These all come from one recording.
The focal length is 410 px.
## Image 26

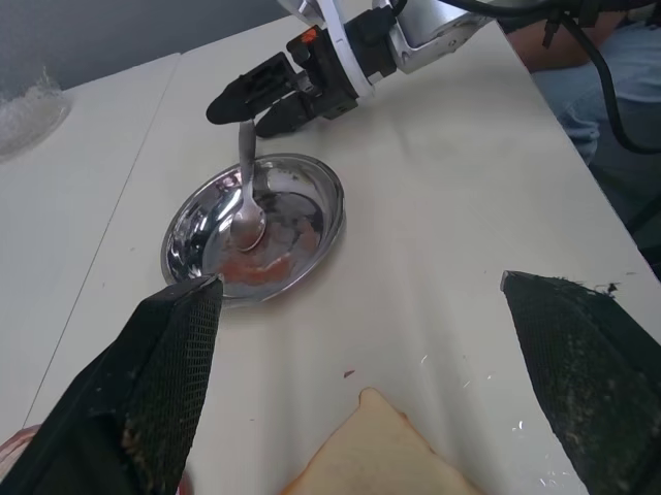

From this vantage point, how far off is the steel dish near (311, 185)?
12.1 in, roughly.
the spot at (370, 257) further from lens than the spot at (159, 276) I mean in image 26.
No.
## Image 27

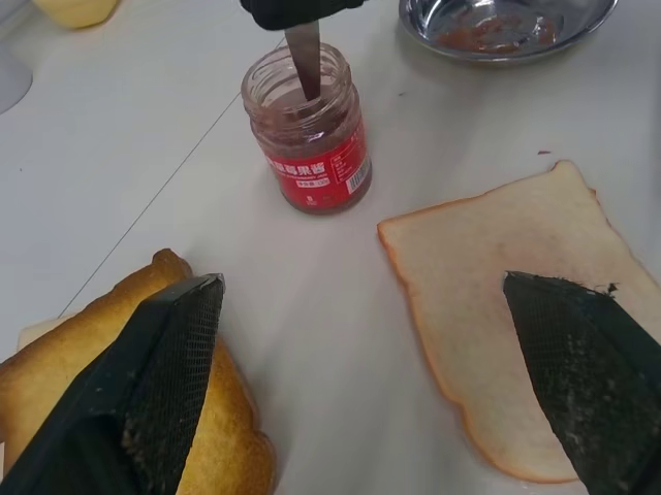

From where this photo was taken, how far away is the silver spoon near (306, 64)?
It's roughly 7.3 in from the lens.
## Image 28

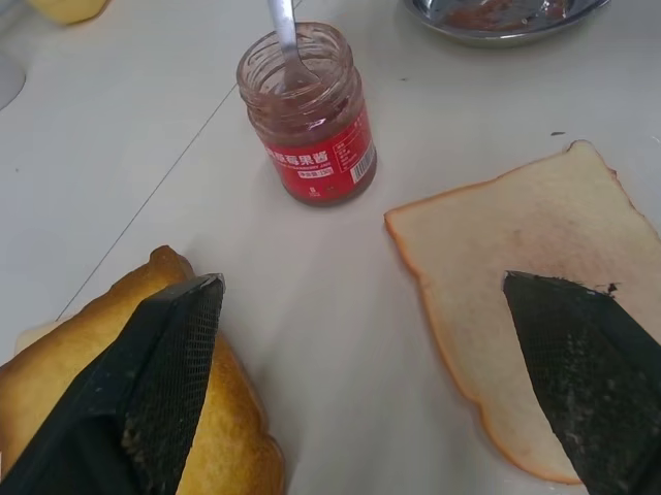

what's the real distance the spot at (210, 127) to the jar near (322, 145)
It comes to 5.8 in.
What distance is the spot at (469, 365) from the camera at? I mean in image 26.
Close to 8.4 in.
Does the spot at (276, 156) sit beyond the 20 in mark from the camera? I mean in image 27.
No.
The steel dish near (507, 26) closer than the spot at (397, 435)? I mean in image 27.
No.
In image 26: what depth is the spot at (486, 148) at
I'd estimate 11.9 in.
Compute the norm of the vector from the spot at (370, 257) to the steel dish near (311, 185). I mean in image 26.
I get 3.0 in.
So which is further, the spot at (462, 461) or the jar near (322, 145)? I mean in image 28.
Probably the jar near (322, 145).
